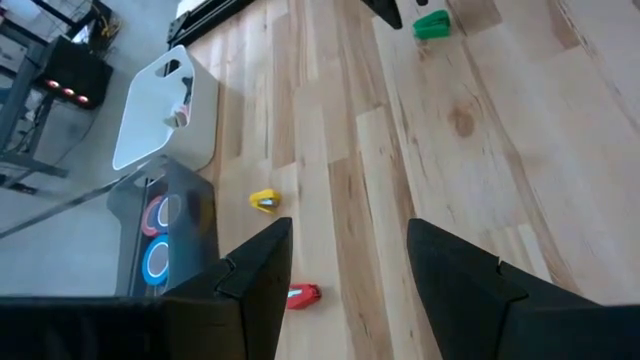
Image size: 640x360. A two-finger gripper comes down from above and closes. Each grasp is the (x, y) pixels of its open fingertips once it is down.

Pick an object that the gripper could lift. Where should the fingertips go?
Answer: [[284, 314], [330, 278]]

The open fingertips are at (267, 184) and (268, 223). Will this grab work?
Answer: Yes

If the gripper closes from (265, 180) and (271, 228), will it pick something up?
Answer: Yes

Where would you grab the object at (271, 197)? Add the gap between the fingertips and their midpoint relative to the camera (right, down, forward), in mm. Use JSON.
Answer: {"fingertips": [[268, 220], [269, 187]], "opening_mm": 44, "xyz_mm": [-67, 26, 406]}

